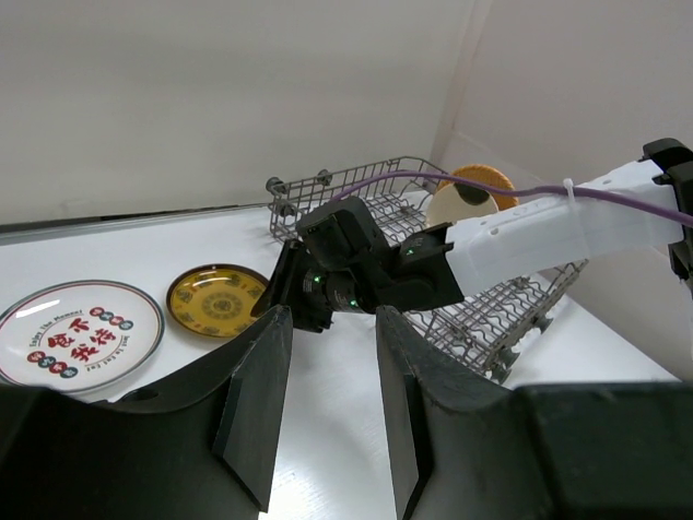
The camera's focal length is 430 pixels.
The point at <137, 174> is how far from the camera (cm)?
Roughly 70.1 cm from the viewpoint.
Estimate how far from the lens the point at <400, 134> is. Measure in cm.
About 98.9 cm from the camera.
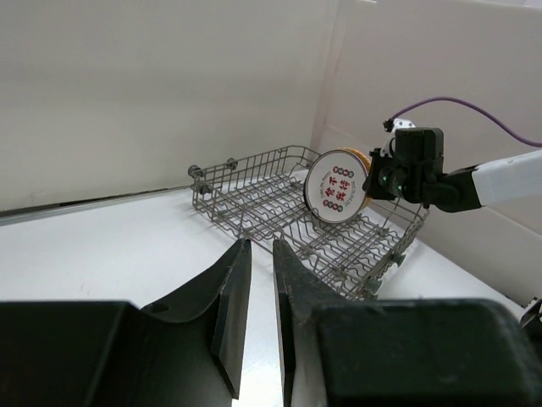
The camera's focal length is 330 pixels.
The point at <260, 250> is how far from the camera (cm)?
Roughly 70.2 cm from the viewpoint.
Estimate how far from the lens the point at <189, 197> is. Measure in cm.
About 82.5 cm from the camera.
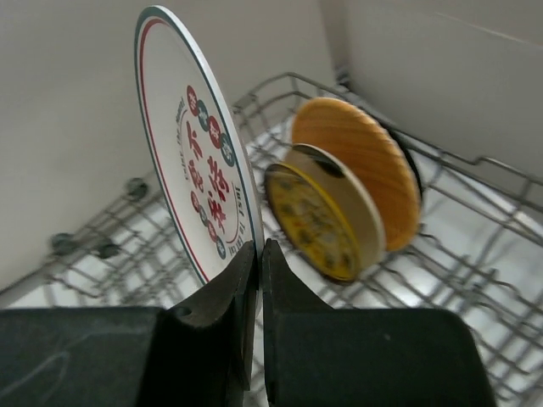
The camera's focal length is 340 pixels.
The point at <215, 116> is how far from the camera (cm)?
Roughly 15.9 cm from the viewpoint.
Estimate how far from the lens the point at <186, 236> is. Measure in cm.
About 25.4 cm from the camera.
